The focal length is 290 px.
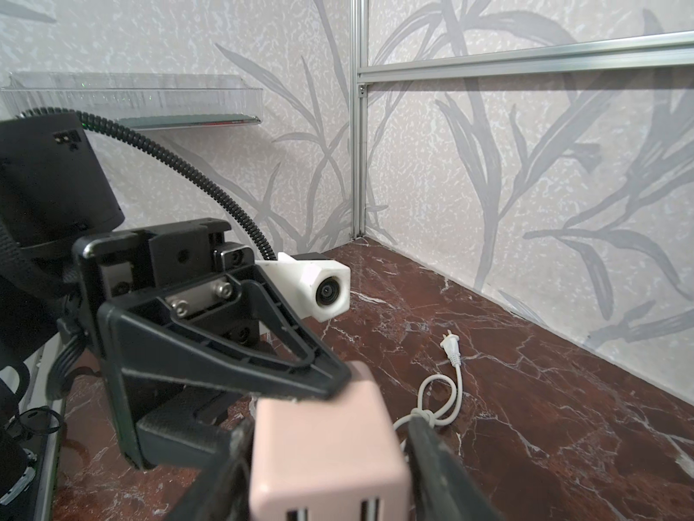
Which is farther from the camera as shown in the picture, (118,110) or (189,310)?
(118,110)

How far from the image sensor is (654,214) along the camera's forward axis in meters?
0.42

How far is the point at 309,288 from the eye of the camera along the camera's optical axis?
0.621ft

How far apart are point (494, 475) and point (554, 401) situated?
0.15 meters

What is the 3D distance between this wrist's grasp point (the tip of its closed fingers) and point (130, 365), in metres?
0.07

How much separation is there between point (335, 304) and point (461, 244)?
0.54 meters

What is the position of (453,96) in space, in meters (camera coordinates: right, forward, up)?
(0.205, 0.591, 0.301)

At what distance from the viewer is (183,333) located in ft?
0.33

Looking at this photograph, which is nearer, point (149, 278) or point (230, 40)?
point (149, 278)

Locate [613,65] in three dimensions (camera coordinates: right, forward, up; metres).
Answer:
(0.331, 0.391, 0.227)

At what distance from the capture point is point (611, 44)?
1.283 ft

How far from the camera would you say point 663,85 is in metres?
0.39

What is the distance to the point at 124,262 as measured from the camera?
0.11 metres

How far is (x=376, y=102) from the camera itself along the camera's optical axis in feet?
2.45

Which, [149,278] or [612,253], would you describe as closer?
[149,278]

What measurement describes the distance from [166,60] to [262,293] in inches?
23.59

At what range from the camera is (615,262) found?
1.549 feet

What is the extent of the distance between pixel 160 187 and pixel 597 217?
2.548ft

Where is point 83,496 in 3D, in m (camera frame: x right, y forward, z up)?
(-0.301, 0.310, -0.251)

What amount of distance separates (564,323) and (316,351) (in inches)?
23.63

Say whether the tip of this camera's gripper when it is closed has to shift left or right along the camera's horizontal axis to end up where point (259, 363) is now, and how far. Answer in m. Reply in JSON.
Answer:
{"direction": "left", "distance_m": 0.022}

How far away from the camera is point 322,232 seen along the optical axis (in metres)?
0.87

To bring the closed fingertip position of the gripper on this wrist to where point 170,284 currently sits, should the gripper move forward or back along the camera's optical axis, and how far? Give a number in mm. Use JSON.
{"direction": "forward", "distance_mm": 27}

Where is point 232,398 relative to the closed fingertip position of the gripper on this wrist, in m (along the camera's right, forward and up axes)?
(-0.046, 0.038, -0.008)

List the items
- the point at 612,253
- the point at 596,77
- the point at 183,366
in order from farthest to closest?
the point at 612,253
the point at 596,77
the point at 183,366

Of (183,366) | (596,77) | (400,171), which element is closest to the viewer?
(183,366)

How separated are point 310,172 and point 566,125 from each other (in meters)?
0.53
